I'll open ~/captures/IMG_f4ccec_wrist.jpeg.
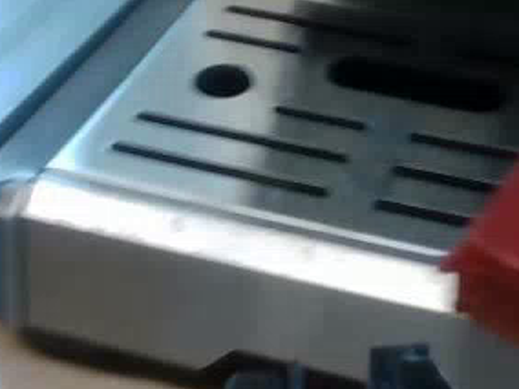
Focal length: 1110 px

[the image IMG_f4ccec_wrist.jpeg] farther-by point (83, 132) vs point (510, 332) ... 18 centimeters.
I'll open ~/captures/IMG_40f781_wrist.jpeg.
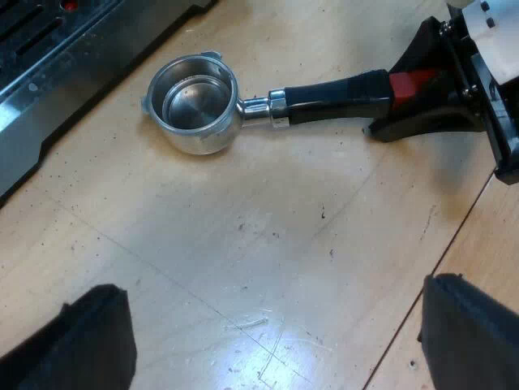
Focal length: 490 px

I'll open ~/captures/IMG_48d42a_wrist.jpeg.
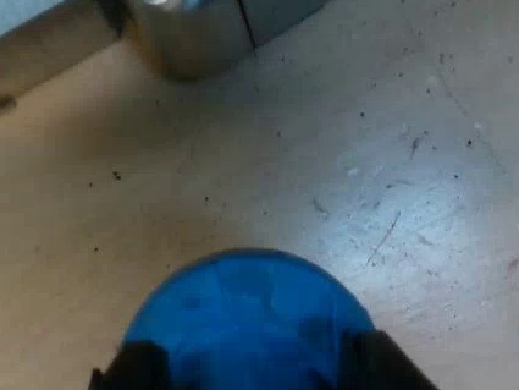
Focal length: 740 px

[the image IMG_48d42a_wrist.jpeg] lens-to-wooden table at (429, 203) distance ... 23 centimeters.
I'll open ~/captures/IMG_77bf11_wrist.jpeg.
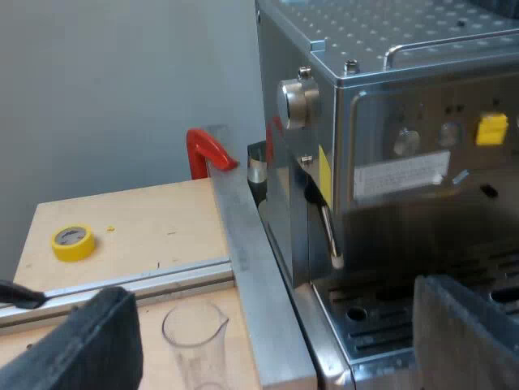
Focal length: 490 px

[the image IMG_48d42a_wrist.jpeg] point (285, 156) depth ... 22 centimeters.
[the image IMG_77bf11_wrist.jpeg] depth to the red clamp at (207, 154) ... 77 centimeters.
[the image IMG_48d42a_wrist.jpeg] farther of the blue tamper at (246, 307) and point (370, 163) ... Point (370, 163).
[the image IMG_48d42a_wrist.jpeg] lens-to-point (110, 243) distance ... 22 centimeters.
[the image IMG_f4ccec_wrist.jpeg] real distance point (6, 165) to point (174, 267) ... 6 centimeters.
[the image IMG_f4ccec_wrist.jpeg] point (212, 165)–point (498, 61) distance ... 10 centimeters.
